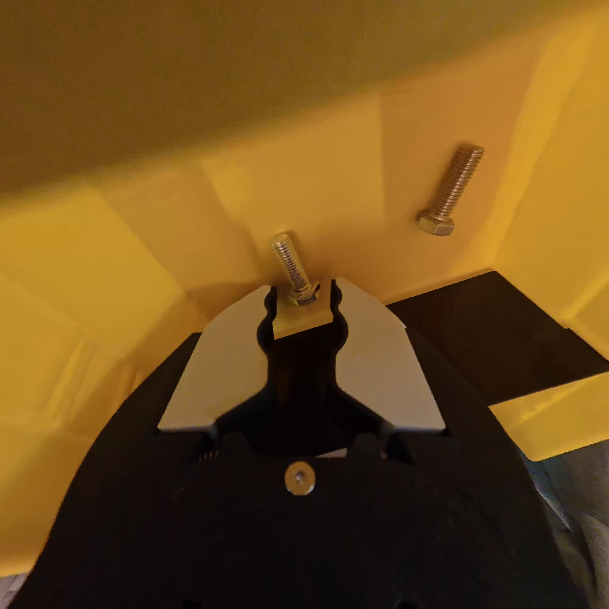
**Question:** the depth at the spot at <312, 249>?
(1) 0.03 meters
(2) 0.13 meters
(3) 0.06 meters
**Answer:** (2)

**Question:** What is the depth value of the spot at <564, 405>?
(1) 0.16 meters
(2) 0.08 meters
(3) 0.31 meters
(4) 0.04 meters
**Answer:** (1)

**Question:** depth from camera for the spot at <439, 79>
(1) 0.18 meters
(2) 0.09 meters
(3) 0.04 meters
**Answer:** (2)

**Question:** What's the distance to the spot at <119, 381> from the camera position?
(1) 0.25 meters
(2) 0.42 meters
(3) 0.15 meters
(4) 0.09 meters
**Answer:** (4)

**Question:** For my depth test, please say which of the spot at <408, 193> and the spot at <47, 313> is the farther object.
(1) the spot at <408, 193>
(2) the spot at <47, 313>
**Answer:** (1)

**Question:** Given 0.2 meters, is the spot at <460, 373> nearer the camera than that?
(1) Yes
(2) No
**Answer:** (1)

